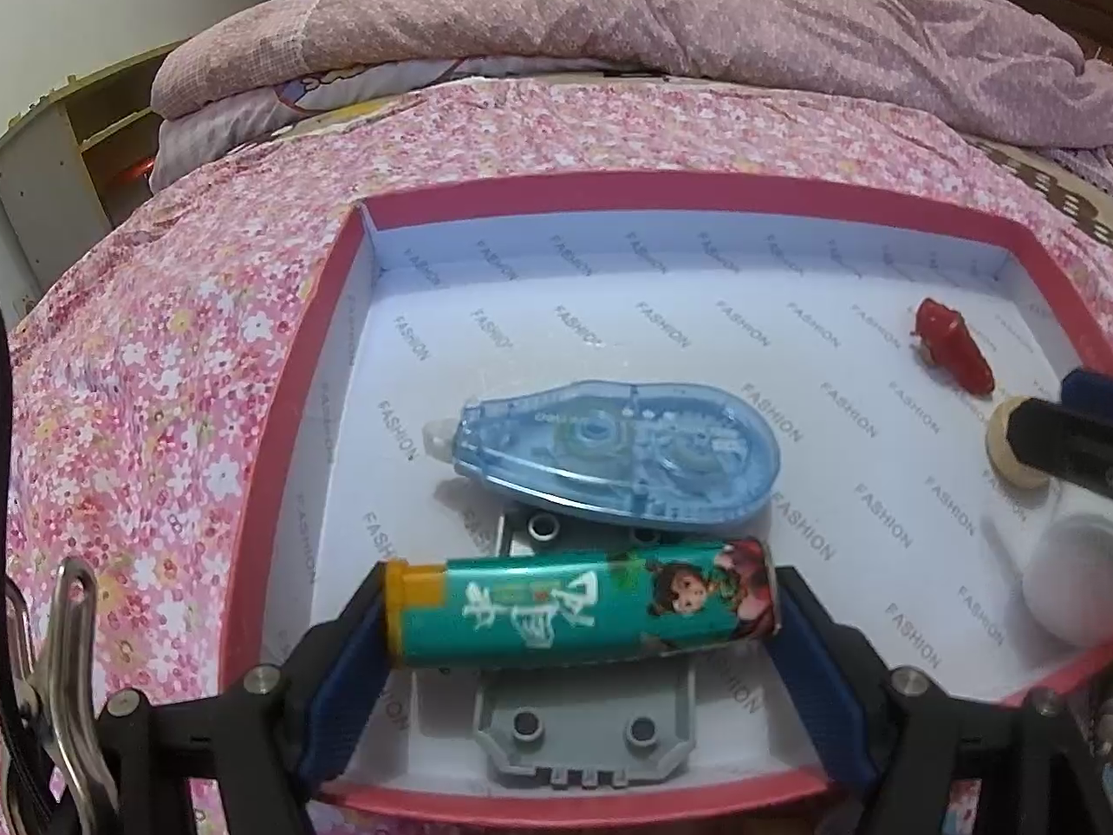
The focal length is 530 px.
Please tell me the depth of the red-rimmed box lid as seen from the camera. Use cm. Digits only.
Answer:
12.0
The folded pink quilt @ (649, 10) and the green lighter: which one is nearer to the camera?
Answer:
green lighter
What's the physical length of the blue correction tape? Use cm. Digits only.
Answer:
8.0
